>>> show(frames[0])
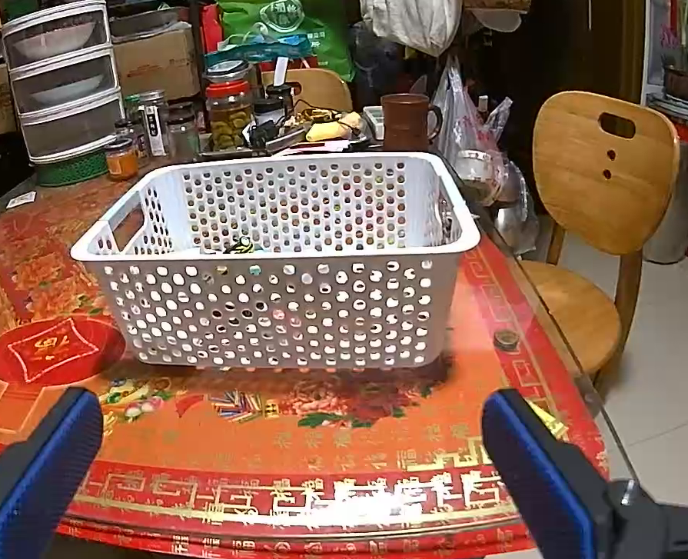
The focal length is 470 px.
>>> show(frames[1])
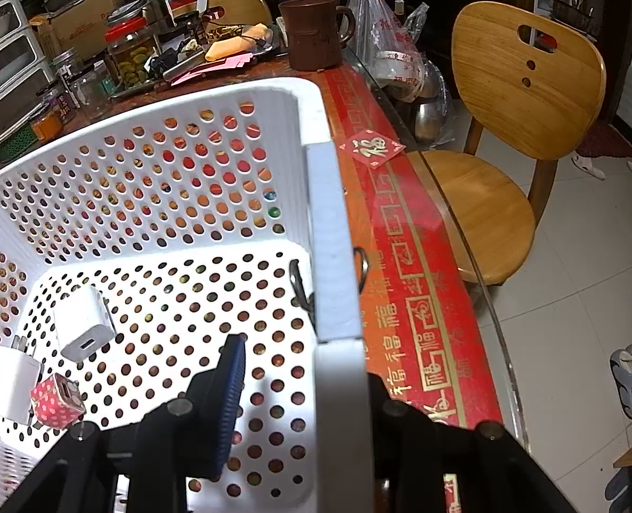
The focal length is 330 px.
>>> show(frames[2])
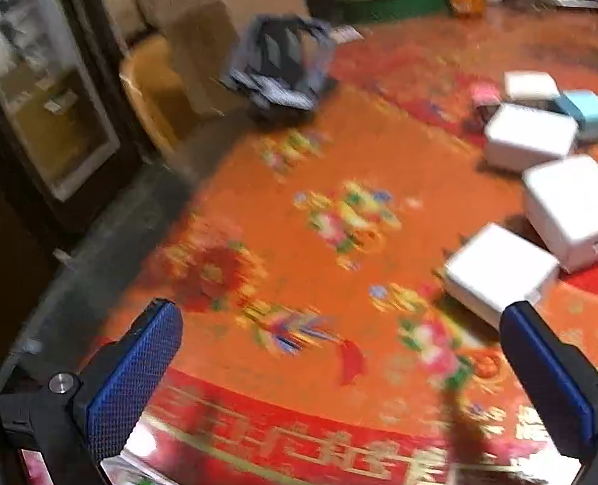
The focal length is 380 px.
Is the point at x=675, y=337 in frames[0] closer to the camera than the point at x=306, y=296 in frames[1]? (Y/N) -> N
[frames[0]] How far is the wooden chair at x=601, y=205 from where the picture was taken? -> Approximately 995 millimeters
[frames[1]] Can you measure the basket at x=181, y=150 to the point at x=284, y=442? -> Approximately 178 millimeters
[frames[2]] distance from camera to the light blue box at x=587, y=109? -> Approximately 209 millimeters
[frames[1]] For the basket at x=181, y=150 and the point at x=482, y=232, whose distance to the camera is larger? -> The point at x=482, y=232
